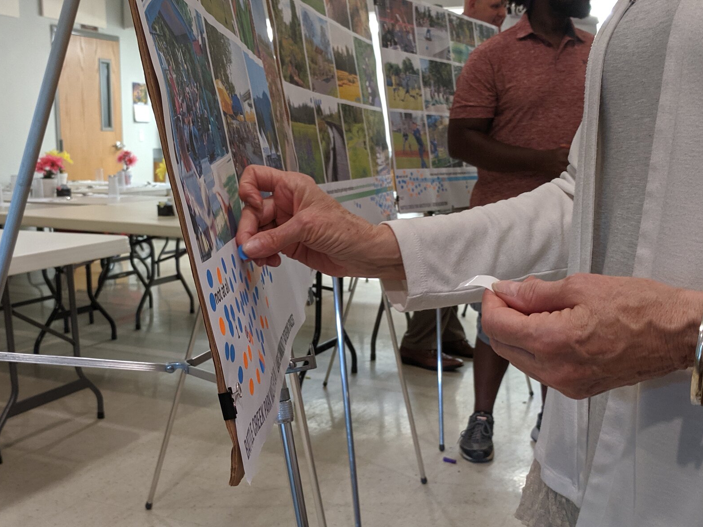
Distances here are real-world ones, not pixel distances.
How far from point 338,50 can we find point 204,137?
53.5 inches

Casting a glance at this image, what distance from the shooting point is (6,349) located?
3.81 metres

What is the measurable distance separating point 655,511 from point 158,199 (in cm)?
488

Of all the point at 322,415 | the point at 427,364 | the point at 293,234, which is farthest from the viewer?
the point at 427,364

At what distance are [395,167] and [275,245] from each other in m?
2.13

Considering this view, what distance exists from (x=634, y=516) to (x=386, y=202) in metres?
1.58

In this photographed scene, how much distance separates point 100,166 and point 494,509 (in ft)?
27.3

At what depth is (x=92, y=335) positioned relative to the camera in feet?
14.3

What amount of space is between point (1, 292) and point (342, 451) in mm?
1943

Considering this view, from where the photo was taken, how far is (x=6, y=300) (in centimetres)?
285

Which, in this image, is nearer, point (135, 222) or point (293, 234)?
point (293, 234)

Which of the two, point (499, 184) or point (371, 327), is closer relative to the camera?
point (499, 184)

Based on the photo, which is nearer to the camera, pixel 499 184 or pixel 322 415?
pixel 499 184

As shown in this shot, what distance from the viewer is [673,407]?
74 cm

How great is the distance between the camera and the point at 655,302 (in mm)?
659

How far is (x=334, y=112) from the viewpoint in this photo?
1.91 m

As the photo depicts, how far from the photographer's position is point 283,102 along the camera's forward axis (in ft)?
4.75

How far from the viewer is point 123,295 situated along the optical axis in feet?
18.7

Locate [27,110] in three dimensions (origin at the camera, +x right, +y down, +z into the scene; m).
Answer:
(-3.76, -1.77, 8.30)

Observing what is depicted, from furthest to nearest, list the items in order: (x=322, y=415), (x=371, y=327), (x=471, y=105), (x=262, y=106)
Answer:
(x=371, y=327)
(x=322, y=415)
(x=471, y=105)
(x=262, y=106)

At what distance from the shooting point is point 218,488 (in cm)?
248

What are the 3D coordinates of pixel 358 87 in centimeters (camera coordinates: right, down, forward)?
(2, -53, 223)

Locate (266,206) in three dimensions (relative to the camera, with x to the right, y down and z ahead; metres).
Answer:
(-0.11, -0.07, 0.95)
